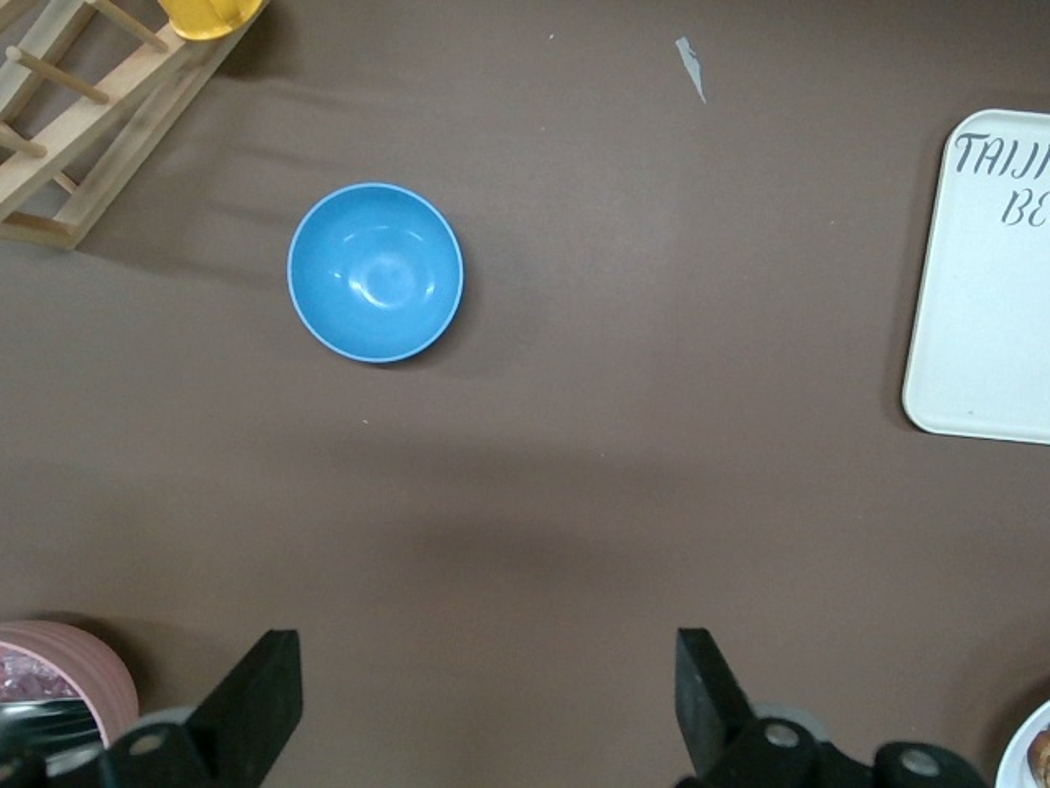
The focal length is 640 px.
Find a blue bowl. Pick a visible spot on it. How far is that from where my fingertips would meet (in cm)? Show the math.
Where the fingertips would meet: pixel (490, 642), depth ≈ 16.4 cm
Blue bowl: pixel (373, 255), depth ≈ 51.6 cm
Forward = object depth − fingertip depth = 51.6 − 16.4 = 35.2 cm
Right of the fingertips ≈ -11.7 cm
Down from the fingertips ≈ -18.1 cm
Distance = √(forward² + right² + down²) = √(35.2² + (-11.7)² + (-18.1)²) = 41.3 cm
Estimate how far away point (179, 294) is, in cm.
53.8
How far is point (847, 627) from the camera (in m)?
0.570
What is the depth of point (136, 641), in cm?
57.7
